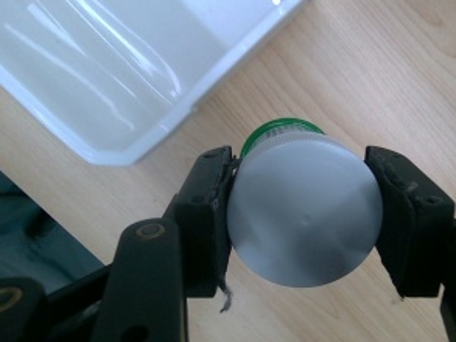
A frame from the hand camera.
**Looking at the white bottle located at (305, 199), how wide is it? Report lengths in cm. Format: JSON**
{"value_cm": 3.9}

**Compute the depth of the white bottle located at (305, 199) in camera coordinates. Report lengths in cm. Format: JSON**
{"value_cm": 8.5}

